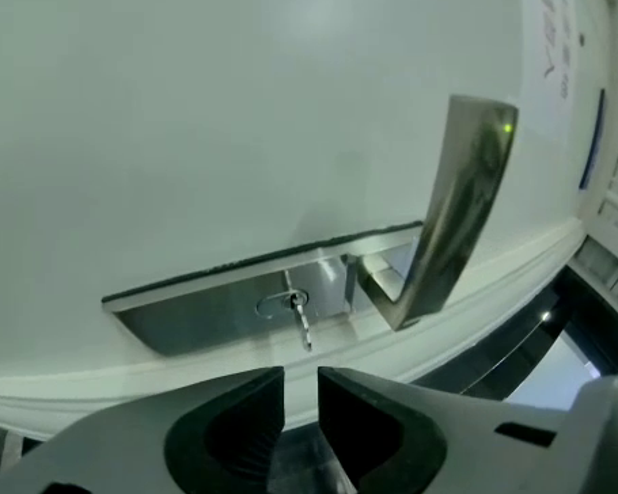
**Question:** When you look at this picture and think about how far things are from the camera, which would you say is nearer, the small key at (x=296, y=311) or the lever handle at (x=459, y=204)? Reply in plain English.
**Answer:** Pretty sure it's the lever handle.

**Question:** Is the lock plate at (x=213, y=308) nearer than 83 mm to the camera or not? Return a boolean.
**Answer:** False

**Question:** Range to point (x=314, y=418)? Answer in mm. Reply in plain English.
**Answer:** It's 177 mm away.

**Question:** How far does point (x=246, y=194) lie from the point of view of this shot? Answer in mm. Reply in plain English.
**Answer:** It's about 97 mm away.

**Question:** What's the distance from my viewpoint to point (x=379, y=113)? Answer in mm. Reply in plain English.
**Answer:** About 97 mm from the camera.

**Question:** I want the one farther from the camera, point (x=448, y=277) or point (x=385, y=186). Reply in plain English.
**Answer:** Point (x=385, y=186), by depth.

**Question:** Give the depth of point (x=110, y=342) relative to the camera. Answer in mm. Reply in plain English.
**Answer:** Somewhere near 108 mm.

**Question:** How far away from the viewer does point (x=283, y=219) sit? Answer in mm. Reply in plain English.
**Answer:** Estimated at 111 mm.

